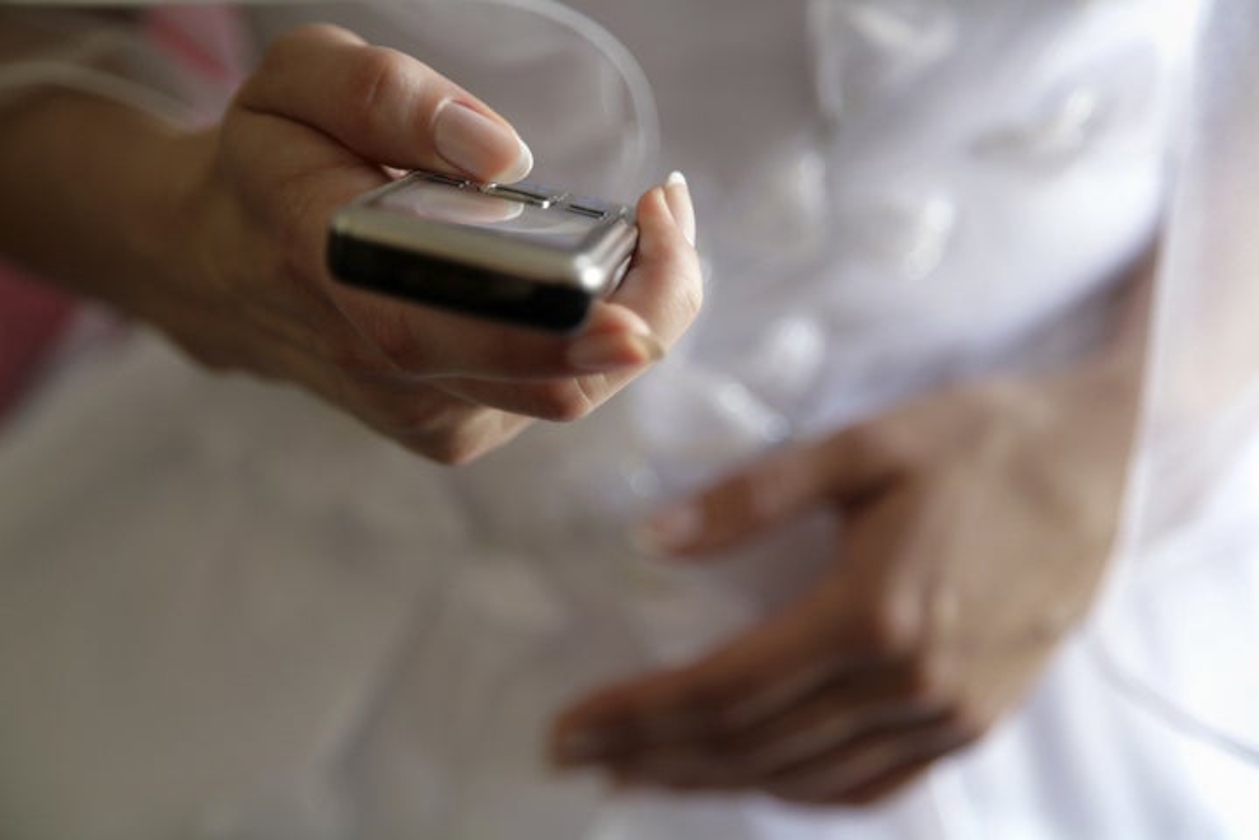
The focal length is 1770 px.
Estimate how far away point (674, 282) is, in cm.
30.8
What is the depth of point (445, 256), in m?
0.286
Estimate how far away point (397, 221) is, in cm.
29.2
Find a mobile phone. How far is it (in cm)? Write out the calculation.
Position in the image: (485, 249)
Edges: (331, 235), (628, 259)
Span in the image = √((628 - 331)² + (259 - 235)²) = 298 px
Physical span ≈ 4.9 cm
Depth = focal length · physical span / span in the image = 1770 · 4.9 / 298 = 29.1 cm
